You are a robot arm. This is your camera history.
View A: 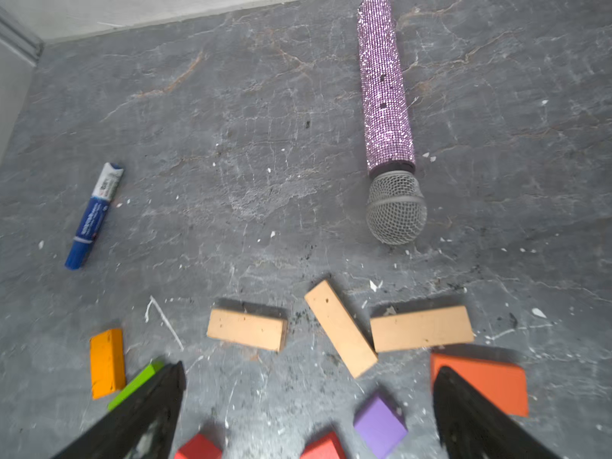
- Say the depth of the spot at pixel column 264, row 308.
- Approximately 254 millimeters.
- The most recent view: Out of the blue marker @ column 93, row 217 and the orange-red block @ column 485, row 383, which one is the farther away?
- It would be the blue marker.
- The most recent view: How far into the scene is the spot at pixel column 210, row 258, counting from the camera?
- Maybe 281 millimeters.
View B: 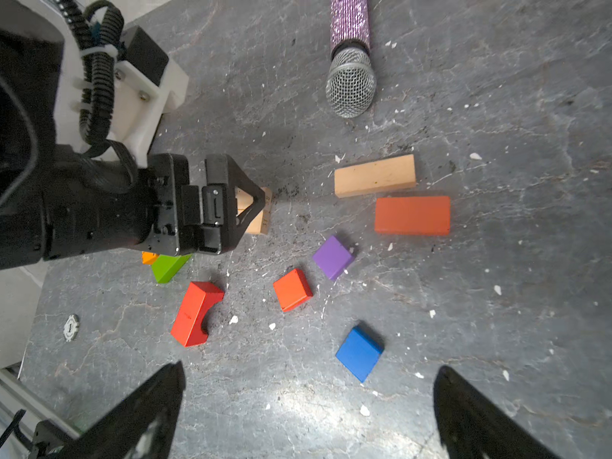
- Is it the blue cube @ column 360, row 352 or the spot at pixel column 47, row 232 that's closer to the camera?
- The spot at pixel column 47, row 232, by the look of it.
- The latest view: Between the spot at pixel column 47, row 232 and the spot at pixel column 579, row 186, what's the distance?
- Best guess: 343 millimeters.
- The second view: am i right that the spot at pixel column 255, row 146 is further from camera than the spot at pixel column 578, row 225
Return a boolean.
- True
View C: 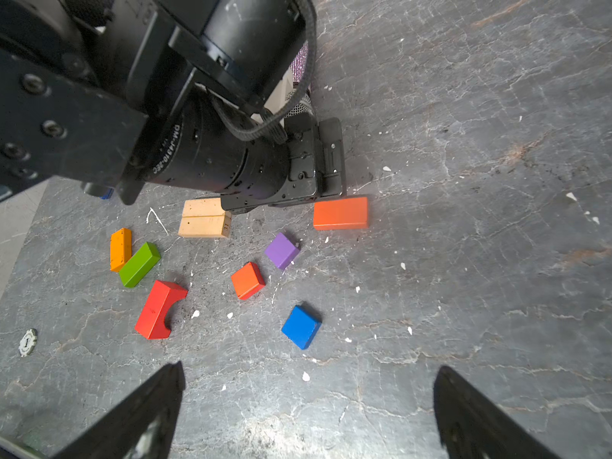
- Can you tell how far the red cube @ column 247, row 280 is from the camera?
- Maybe 298 millimeters.
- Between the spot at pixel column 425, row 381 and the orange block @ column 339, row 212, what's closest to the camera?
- That would be the spot at pixel column 425, row 381.
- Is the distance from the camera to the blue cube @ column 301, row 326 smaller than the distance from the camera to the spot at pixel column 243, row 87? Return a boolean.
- False
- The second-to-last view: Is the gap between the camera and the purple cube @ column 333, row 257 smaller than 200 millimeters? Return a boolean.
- False
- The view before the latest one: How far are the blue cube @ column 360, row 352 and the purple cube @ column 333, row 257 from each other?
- Approximately 80 millimeters.
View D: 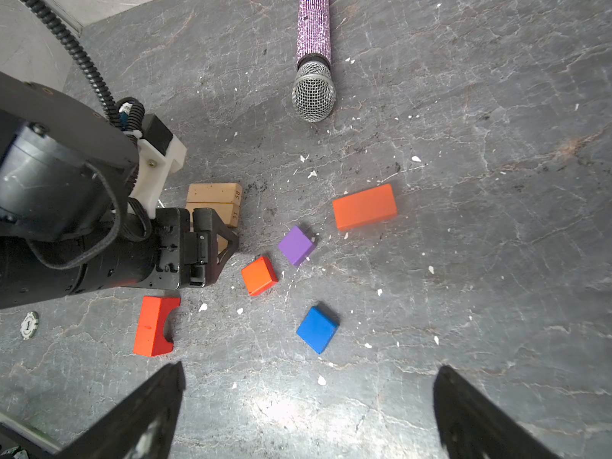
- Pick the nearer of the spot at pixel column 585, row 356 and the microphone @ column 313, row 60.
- the spot at pixel column 585, row 356
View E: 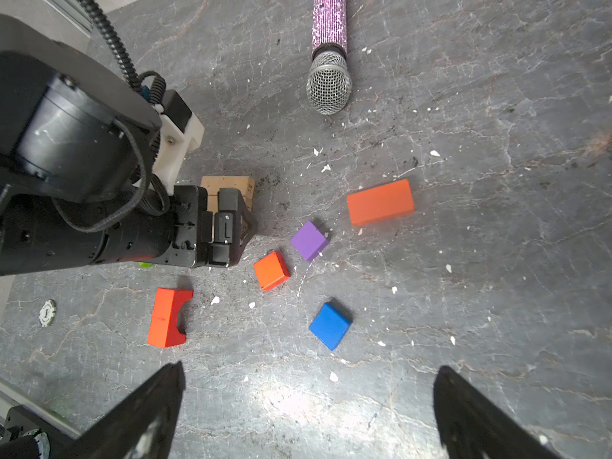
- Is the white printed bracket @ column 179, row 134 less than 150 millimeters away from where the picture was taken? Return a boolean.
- False
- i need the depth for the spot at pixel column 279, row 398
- 261 millimeters or so.
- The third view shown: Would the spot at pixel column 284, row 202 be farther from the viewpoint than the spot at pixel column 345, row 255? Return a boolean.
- False
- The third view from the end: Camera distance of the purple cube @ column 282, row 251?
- Maybe 293 millimeters.
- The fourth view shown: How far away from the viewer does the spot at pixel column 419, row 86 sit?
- Roughly 277 millimeters.
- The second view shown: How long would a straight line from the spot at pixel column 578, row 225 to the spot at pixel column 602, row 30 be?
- Straight line: 147 millimeters.
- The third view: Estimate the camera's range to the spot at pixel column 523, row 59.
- Approximately 272 millimeters.
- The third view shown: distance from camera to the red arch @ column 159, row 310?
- Looks like 313 millimeters.
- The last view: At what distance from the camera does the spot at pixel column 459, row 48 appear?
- 264 millimeters, roughly.
